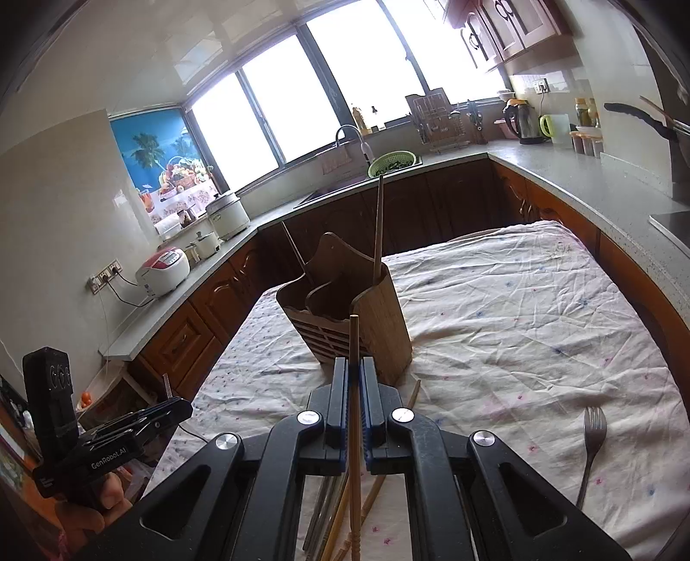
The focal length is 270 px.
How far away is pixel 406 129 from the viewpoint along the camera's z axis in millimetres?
1499

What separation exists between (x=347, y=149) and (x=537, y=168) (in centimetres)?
138.5

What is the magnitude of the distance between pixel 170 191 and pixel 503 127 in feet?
8.032

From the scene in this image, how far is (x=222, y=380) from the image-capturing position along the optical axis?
1.540 feet

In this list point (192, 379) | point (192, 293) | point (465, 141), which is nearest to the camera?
point (192, 379)

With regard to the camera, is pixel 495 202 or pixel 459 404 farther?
pixel 495 202

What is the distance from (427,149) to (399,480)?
179.7cm

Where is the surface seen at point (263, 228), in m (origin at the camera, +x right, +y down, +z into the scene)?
(-0.549, -0.429, 1.582)

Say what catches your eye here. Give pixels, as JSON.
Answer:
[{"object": "chopstick", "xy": [354, 345]}]

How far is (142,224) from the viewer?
4.330 ft

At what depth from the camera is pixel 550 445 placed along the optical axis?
16.8 centimetres

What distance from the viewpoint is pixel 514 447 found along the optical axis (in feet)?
0.621

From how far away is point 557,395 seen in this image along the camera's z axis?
20.4 cm

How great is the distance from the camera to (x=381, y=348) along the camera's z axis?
290mm

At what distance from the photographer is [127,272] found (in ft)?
3.863

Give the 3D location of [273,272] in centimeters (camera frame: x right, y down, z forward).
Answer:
(-50.2, -15.3, 168.3)

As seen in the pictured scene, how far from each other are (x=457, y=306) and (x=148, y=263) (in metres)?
1.444

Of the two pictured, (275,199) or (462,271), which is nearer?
(462,271)
